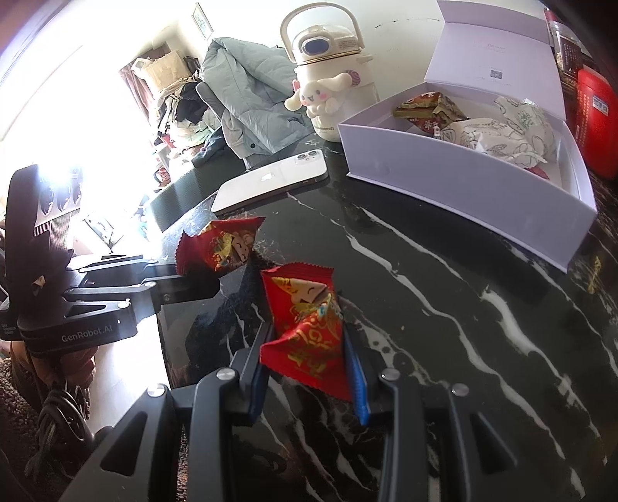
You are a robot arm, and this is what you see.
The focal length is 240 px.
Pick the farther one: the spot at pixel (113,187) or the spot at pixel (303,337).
the spot at pixel (113,187)
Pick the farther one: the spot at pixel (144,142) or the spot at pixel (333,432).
the spot at pixel (144,142)
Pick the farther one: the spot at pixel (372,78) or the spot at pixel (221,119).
the spot at pixel (221,119)
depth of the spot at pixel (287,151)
32.6 cm
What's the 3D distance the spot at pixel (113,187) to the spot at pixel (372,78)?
405.6 cm
